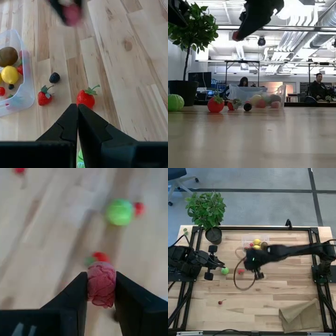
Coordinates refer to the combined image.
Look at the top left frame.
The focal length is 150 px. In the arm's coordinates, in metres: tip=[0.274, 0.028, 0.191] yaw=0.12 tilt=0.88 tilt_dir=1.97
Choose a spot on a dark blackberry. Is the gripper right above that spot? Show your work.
Dark blackberry: at (54, 77)
Spot straight below the gripper: (105, 143)
Offset right in the picture ≈ -0.097 m
Offset up in the picture ≈ 0.146 m
Picture right, in the arm's axes = (cos(yaw), sin(yaw)) = (cos(0.12), sin(0.12)) = (0.993, 0.120)
Picture up, in the arm's axes = (-sin(yaw), cos(yaw)) = (-0.120, 0.993)
Move = offset right * picture right + offset up * picture up = -0.097 * (0.993, 0.120) + 0.146 * (-0.120, 0.993) = (-0.114, 0.133) m
Goal = tip + move = (0.274, 0.028) + (-0.114, 0.133) = (0.160, 0.161) m
Distance to move = sqrt((-0.114)^2 + 0.133^2) = 0.175 m
Lined up (within 0.02 m)? 0.175 >= 0.02, so no
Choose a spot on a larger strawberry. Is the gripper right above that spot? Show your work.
Larger strawberry: at (86, 97)
Spot straight below the gripper: (105, 143)
Offset right in the picture ≈ -0.024 m
Offset up in the picture ≈ 0.082 m
Picture right, in the arm's axes = (cos(yaw), sin(yaw)) = (cos(0.12), sin(0.12)) = (0.993, 0.120)
Picture up, in the arm's axes = (-sin(yaw), cos(yaw)) = (-0.120, 0.993)
Move = offset right * picture right + offset up * picture up = -0.024 * (0.993, 0.120) + 0.082 * (-0.120, 0.993) = (-0.034, 0.079) m
Goal = tip + move = (0.274, 0.028) + (-0.034, 0.079) = (0.240, 0.107) m
Distance to move = sqrt((-0.034)^2 + 0.079^2) = 0.086 m
Lined up (within 0.02 m)? 0.086 >= 0.02, so no
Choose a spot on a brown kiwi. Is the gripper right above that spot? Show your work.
Brown kiwi: at (5, 55)
Spot straight below the gripper: (105, 143)
Offset right in the picture ≈ -0.222 m
Offset up in the picture ≈ 0.215 m
Picture right, in the arm's axes = (cos(yaw), sin(yaw)) = (cos(0.12), sin(0.12)) = (0.993, 0.120)
Picture up, in the arm's axes = (-sin(yaw), cos(yaw)) = (-0.120, 0.993)
Move = offset right * picture right + offset up * picture up = -0.222 * (0.993, 0.120) + 0.215 * (-0.120, 0.993) = (-0.246, 0.187) m
Goal = tip + move = (0.274, 0.028) + (-0.246, 0.187) = (0.028, 0.215) m
Distance to move = sqrt((-0.246)^2 + 0.187^2) = 0.309 m
Lined up (within 0.02 m)? 0.309 >= 0.02, so no
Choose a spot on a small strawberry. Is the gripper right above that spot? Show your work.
Small strawberry: at (44, 97)
Spot straight below the gripper: (105, 143)
Offset right in the picture ≈ -0.118 m
Offset up in the picture ≈ 0.097 m
Picture right, in the arm's axes = (cos(yaw), sin(yaw)) = (cos(0.12), sin(0.12)) = (0.993, 0.120)
Picture up, in the arm's axes = (-sin(yaw), cos(yaw)) = (-0.120, 0.993)
Move = offset right * picture right + offset up * picture up = -0.118 * (0.993, 0.120) + 0.097 * (-0.120, 0.993) = (-0.129, 0.082) m
Goal = tip + move = (0.274, 0.028) + (-0.129, 0.082) = (0.145, 0.110) m
Distance to move = sqrt((-0.129)^2 + 0.082^2) = 0.153 m
Lined up (within 0.02 m)? 0.153 >= 0.02, so no
